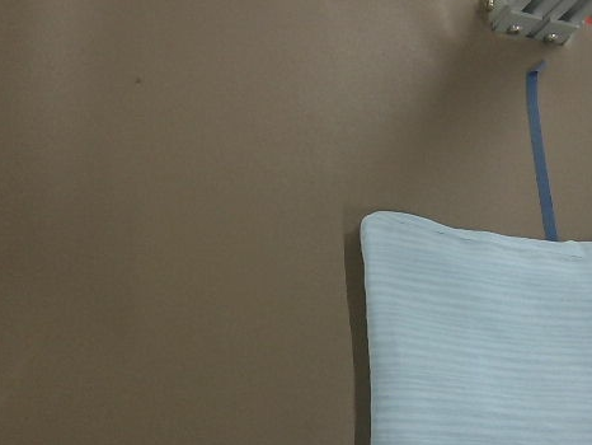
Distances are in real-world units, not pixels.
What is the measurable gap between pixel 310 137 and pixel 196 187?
8.1cm

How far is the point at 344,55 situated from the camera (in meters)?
0.404

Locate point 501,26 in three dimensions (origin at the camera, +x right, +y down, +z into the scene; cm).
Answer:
(15.1, -14.5, 44.2)

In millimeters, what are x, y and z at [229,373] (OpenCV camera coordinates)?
(-35, 79, 307)

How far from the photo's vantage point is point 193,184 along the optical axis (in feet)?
1.113

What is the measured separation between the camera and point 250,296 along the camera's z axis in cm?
32.5

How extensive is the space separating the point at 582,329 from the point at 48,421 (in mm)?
319

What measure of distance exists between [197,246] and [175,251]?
12 millimetres

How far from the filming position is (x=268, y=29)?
39.3 centimetres

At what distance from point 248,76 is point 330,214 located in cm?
10.2

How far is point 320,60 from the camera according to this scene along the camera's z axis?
1.300 ft

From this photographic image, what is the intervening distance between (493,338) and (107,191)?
9.56 inches

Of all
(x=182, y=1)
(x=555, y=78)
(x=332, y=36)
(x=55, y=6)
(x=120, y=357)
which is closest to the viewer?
(x=120, y=357)

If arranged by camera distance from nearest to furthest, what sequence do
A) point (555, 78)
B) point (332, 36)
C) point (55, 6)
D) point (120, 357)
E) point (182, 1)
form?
point (120, 357), point (55, 6), point (182, 1), point (332, 36), point (555, 78)

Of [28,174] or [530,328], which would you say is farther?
[530,328]

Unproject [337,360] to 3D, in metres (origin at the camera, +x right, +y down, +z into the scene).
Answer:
(0.023, 0.077, 0.327)

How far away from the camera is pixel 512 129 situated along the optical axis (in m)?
0.424

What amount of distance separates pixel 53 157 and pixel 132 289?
0.278 feet

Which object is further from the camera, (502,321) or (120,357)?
(502,321)

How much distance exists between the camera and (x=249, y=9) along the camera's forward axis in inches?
15.54

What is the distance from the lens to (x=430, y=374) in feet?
1.108

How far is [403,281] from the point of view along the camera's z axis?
0.352 meters
